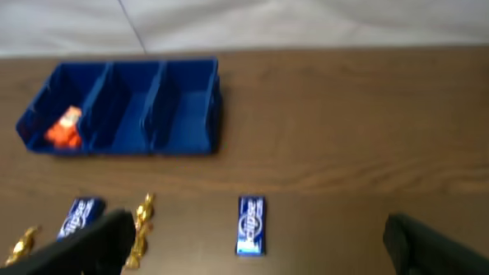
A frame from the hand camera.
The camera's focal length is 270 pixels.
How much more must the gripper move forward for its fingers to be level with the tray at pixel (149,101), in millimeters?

314 mm

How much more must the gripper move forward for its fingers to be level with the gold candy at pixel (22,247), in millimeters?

167 mm

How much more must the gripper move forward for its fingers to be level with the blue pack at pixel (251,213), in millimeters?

194 mm

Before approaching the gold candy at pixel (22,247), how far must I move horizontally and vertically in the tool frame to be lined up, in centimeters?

Left 33.0 cm, then down 24.2 cm

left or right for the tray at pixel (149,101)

Left

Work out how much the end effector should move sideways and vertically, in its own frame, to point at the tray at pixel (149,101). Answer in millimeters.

Left 182 mm, then down 87 mm

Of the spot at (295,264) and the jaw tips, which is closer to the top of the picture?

The jaw tips

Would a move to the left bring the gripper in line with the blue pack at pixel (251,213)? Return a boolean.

True

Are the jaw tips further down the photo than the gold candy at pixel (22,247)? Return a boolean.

False

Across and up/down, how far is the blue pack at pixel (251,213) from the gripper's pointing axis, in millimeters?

Left 18 mm, then down 200 mm

